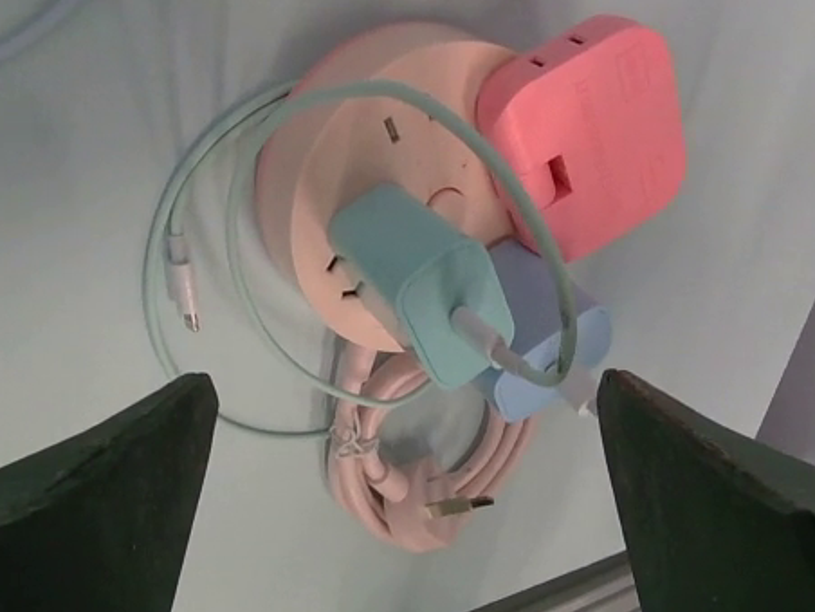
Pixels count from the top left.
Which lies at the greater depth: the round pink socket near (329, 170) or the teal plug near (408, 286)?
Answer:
The round pink socket, I'd say.
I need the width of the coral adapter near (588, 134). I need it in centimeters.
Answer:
Approximately 5.3 centimeters.
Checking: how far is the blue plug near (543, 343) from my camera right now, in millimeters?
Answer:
It's about 199 millimeters away.
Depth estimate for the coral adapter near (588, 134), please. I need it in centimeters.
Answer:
About 19.8 centimeters from the camera.
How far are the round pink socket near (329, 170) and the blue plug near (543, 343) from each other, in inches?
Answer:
Roughly 3.0 inches in a straight line.
